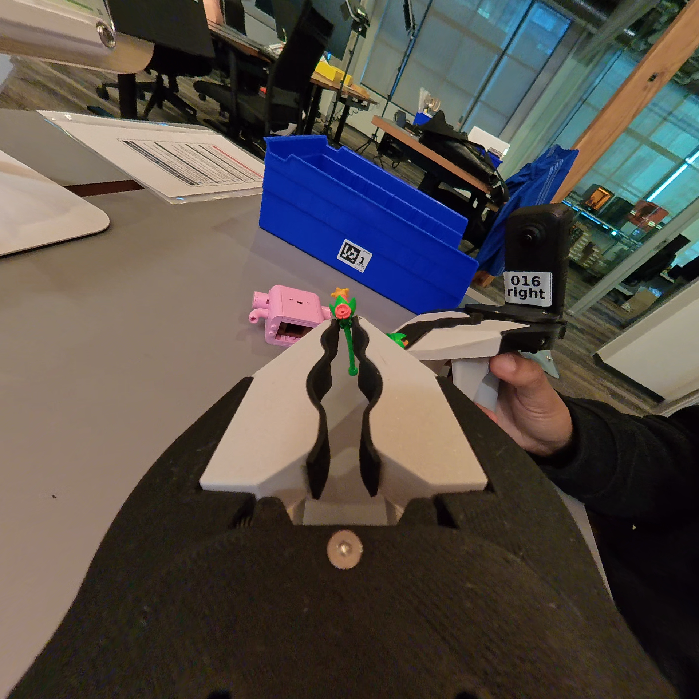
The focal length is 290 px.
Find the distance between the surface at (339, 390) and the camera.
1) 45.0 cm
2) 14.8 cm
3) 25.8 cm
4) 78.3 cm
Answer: 3
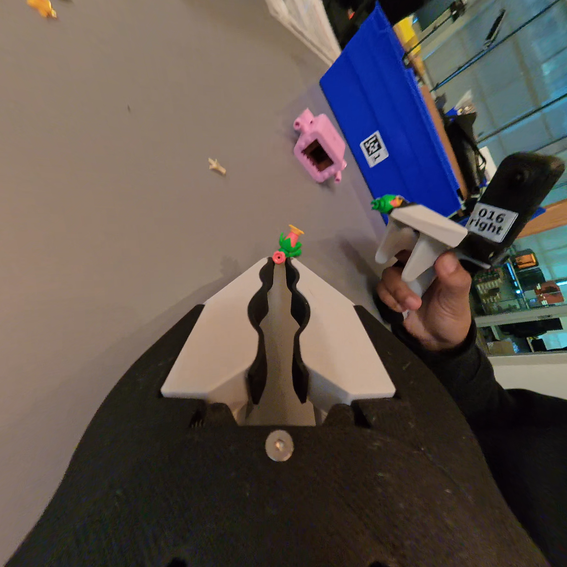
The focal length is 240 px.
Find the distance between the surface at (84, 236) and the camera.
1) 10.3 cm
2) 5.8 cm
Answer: 1
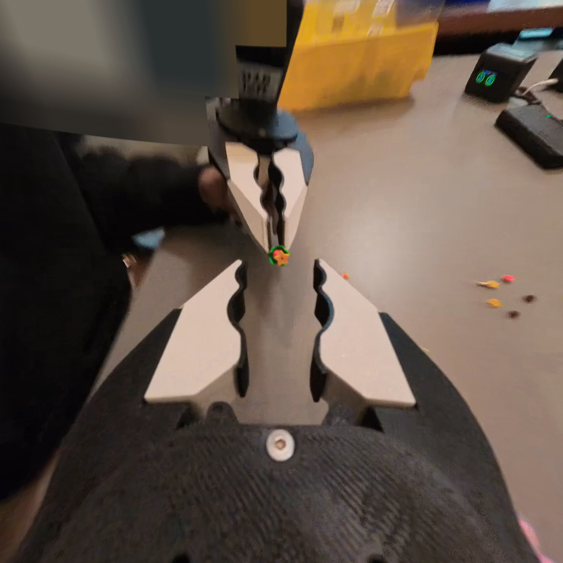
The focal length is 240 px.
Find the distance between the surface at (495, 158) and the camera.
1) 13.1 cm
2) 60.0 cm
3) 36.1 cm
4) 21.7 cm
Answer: 3
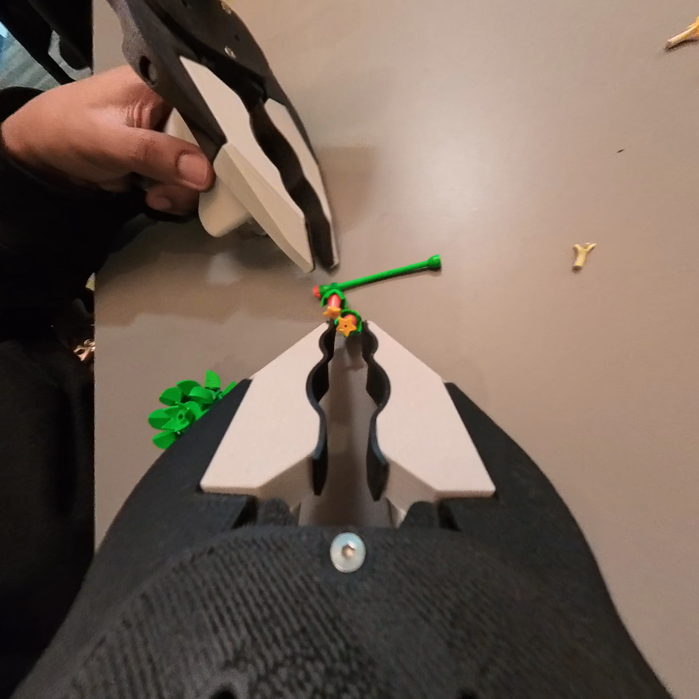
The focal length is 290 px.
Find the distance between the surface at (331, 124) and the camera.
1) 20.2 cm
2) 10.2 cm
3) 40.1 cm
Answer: 1
